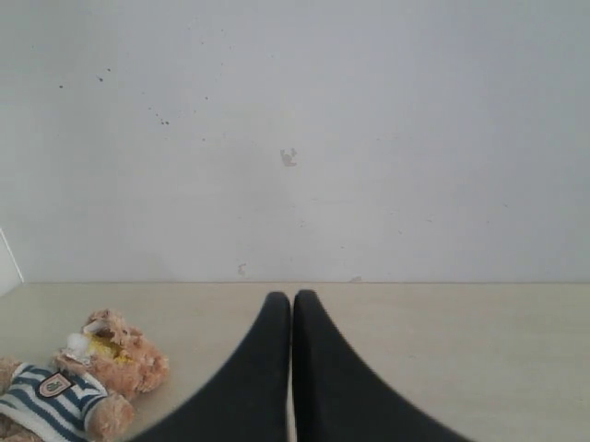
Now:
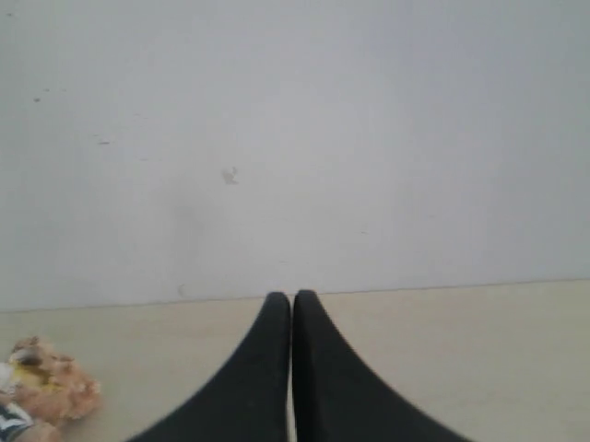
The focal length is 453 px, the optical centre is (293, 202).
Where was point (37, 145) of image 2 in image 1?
[105, 127]
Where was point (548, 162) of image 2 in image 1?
out of view
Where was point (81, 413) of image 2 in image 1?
[150, 387]
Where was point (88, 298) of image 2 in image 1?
[154, 274]
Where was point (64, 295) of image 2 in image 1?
[132, 270]
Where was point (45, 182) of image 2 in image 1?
[113, 162]
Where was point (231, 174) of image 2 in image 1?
[292, 153]
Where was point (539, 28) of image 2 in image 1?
out of view
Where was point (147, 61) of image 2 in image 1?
[209, 39]
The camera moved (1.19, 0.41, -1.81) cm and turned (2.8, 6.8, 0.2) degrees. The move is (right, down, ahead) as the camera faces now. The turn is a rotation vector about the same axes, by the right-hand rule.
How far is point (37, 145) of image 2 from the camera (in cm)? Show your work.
In image 1: (105, 127)
Lens distortion: small
Corrected for the turn = (105, 127) rotated by (-2.8, -6.8, -0.2) degrees = (40, 147)
Shift in x = 40 - 37 = 3 px, too small to triangulate
Depth ≈ 72.0 cm
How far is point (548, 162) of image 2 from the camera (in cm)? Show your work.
In image 1: out of view, so can't triangulate
Depth ≈ 63.1 cm
